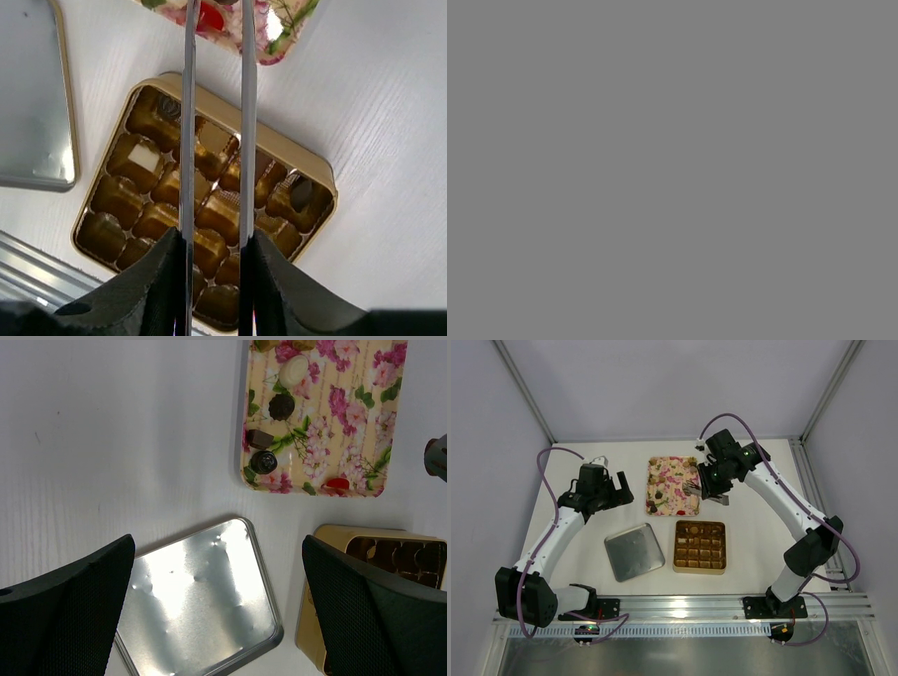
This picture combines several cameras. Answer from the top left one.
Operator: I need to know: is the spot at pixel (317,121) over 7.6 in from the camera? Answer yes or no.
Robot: yes
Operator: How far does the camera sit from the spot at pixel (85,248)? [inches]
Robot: about 14.1 in
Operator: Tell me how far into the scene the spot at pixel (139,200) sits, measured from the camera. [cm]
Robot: about 34.4 cm
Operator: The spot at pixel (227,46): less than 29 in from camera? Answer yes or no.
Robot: yes
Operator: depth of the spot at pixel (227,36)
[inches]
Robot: about 12.3 in
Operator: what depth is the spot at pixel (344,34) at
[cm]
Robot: about 30.3 cm
